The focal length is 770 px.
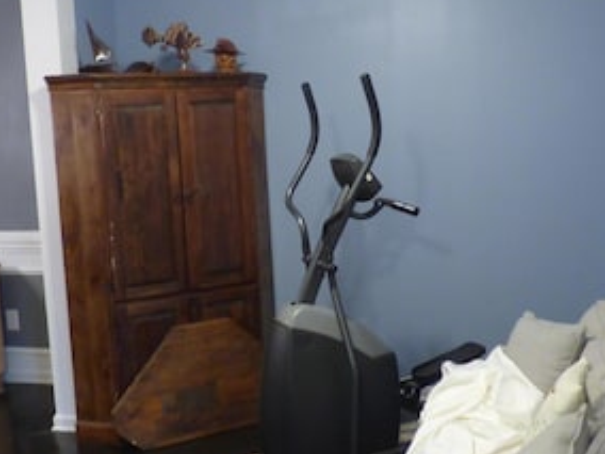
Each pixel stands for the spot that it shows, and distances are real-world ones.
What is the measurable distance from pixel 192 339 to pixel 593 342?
77.4 inches

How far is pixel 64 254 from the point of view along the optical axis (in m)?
3.75

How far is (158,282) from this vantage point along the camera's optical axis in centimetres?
384

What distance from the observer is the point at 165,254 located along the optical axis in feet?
12.6

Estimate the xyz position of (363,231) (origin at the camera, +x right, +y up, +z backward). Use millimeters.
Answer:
(331, -22, -4163)

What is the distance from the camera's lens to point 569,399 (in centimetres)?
243

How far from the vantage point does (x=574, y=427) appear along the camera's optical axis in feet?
6.53

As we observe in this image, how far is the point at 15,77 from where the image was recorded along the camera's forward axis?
4.62m

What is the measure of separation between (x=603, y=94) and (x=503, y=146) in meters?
0.54

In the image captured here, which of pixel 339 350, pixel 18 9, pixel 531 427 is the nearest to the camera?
pixel 531 427

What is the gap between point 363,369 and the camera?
123 inches

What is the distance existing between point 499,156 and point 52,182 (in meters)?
2.25

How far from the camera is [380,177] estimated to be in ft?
13.4

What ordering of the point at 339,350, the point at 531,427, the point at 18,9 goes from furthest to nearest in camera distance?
the point at 18,9 → the point at 339,350 → the point at 531,427

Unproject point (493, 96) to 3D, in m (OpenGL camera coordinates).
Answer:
(0.98, 0.67, -3.90)

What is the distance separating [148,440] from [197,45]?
6.62 feet

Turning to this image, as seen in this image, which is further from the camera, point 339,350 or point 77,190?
point 77,190

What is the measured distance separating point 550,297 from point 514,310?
20cm

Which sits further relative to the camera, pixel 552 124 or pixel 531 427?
pixel 552 124

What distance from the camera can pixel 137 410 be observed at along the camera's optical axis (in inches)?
148

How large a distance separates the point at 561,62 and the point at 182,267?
215 cm

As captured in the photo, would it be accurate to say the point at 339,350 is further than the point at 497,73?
No

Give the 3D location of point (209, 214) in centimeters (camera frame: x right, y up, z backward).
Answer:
(-47, 7, -393)
